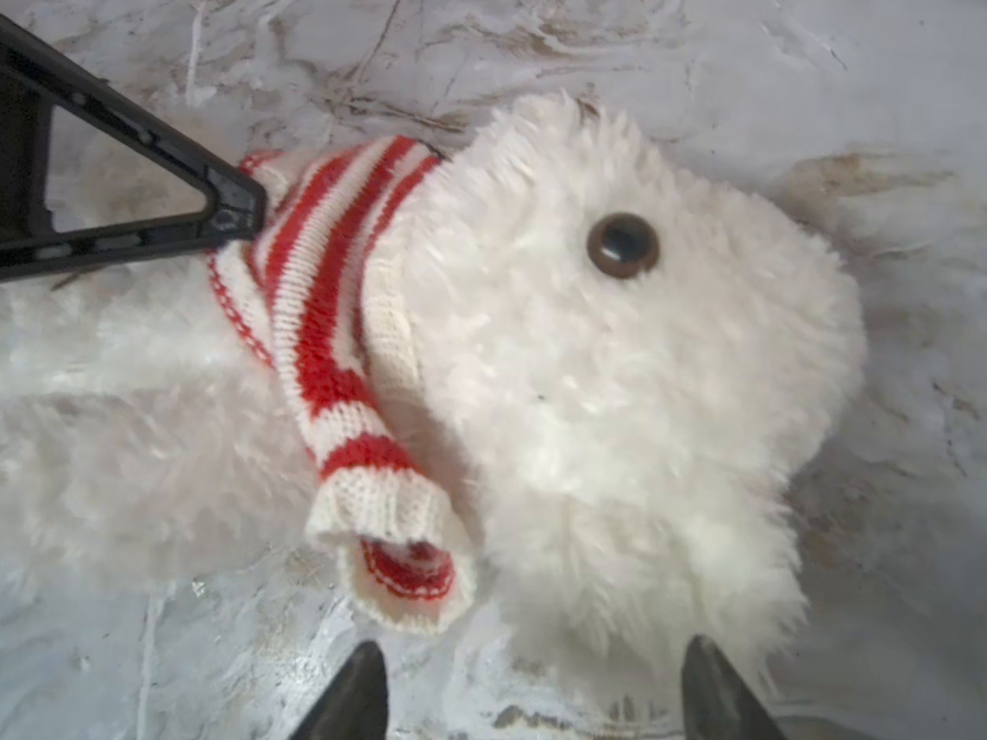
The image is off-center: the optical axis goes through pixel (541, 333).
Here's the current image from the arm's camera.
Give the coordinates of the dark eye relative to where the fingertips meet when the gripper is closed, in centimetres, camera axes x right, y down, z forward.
(2.1, -6.8, 3.3)
